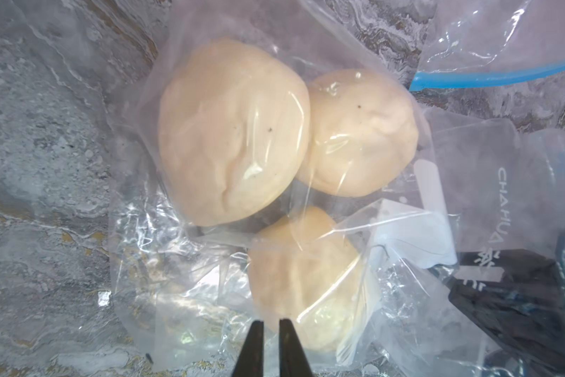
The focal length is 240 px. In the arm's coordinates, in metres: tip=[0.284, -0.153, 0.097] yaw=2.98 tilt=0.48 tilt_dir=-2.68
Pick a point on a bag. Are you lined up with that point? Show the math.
Bag: pixel (483, 20)
Where the gripper would land: (226, 246)
Error right in the picture ≈ 0.260 m
Error up in the picture ≈ 0.181 m
Picture right, in the arm's axes = (cos(yaw), sin(yaw)) = (cos(2.98), sin(2.98)) = (-0.987, 0.161)
Picture up, in the arm's axes = (-sin(yaw), cos(yaw)) = (-0.161, -0.987)
Move = error right × picture right + error up × picture up = 0.260 × (-0.987, 0.161) + 0.181 × (-0.161, -0.987) = (-0.286, -0.137) m
Target = tip + move = (0.284, -0.153) + (-0.286, -0.137) = (-0.002, -0.290) m
Length of the move = √((-0.286)² + (-0.137)²) = 0.317 m
Lined up (within 0.02 m)? 0.317 ≥ 0.02, so no
